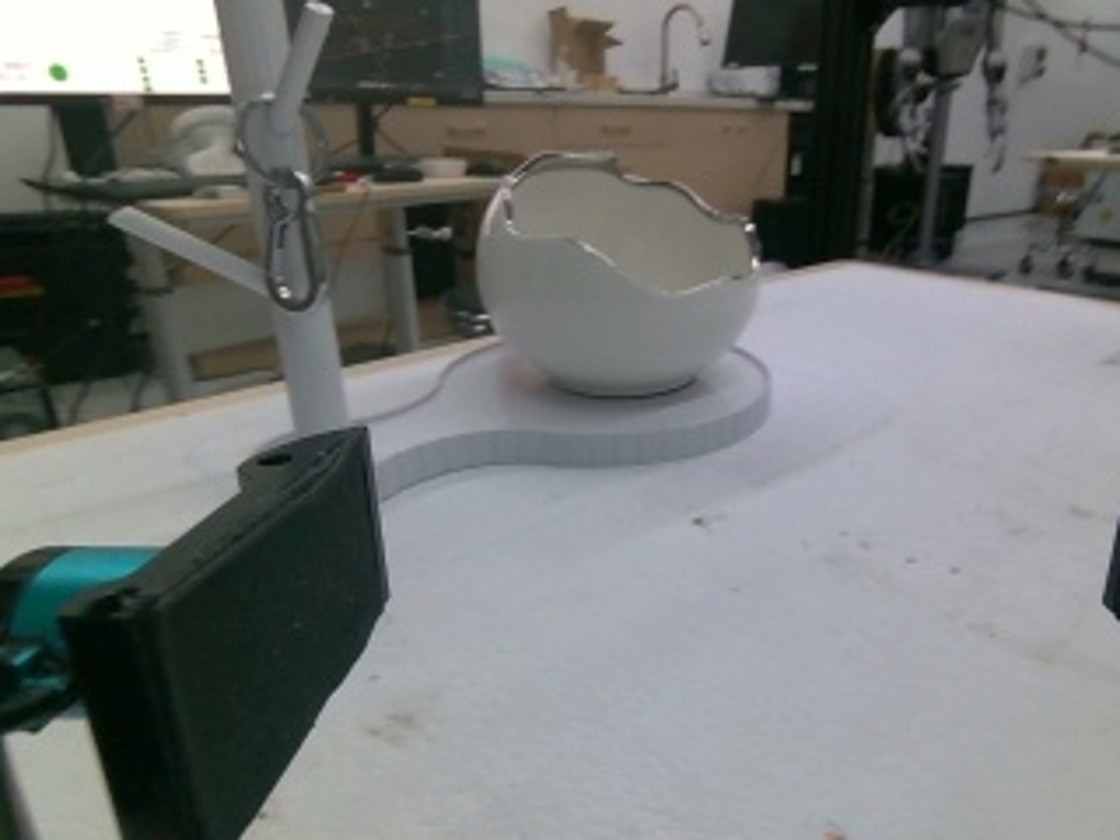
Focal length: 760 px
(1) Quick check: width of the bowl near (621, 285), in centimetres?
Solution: around 12.4 cm
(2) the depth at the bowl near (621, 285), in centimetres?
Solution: around 31.2 cm
